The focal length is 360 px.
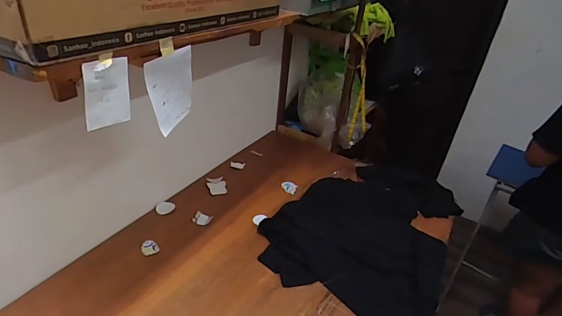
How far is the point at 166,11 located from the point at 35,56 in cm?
22.9

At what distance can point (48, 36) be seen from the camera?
461mm

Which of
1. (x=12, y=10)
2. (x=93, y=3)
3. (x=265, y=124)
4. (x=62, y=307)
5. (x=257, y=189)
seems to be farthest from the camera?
(x=265, y=124)

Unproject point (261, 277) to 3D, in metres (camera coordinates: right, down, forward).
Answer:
(-0.057, 0.343, 1.045)

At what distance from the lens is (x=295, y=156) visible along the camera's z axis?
5.388 ft

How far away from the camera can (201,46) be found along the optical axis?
1432mm

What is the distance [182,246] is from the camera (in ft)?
3.65

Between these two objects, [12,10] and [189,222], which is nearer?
[12,10]

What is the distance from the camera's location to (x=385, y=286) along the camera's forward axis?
110.7cm

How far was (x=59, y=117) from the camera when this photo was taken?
2.951 ft

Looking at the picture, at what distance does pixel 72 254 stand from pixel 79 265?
1.39 inches

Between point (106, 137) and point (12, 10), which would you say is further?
point (106, 137)

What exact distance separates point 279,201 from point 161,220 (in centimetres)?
42.6

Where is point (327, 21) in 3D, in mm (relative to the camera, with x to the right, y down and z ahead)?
(195, -576, 1535)

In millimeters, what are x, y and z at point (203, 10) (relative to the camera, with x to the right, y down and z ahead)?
(-146, -281, 692)

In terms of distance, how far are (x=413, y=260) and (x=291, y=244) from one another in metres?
0.38

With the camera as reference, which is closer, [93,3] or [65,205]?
[93,3]

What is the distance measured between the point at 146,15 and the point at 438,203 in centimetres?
124.0

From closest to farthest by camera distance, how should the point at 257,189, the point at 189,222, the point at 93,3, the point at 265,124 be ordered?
the point at 93,3 → the point at 189,222 → the point at 257,189 → the point at 265,124

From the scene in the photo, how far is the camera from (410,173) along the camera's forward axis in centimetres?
149.6

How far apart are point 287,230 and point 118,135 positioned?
591 millimetres

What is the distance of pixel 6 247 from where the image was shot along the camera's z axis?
2.896 feet

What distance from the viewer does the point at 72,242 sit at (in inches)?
39.64
